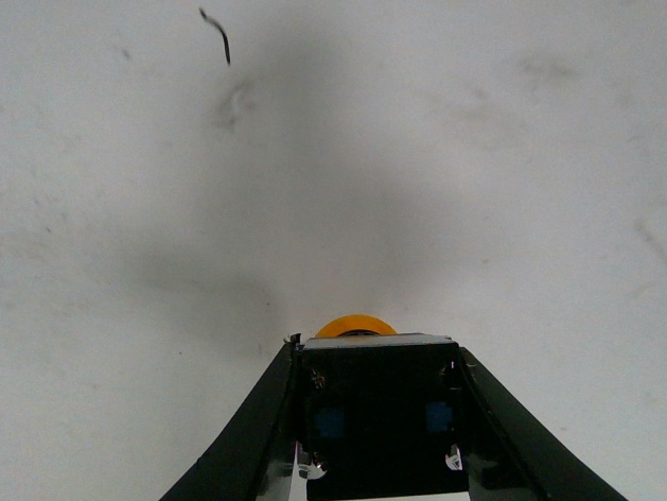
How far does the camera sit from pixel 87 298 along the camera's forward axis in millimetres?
189

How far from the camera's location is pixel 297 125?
0.21 m

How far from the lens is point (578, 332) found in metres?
0.21

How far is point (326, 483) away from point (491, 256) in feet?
0.52

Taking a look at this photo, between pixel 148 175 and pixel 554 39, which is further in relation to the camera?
pixel 554 39

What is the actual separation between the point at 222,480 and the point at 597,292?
0.21 meters

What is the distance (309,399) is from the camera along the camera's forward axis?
0.275 feet

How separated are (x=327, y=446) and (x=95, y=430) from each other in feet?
0.48

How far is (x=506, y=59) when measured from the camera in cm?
23.2

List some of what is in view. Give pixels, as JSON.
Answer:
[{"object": "yellow button", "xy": [355, 324]}]

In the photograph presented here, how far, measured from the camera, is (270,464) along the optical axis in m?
0.07

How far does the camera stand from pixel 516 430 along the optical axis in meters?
0.07

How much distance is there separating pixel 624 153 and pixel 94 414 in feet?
0.96

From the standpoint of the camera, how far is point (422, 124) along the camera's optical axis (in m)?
0.22

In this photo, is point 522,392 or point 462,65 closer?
point 522,392

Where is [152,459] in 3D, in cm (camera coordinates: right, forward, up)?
(-7.8, 18.0, -9.0)

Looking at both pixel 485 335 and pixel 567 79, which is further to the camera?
pixel 567 79

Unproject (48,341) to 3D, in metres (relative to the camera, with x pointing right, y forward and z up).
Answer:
(-0.126, 0.185, -0.040)
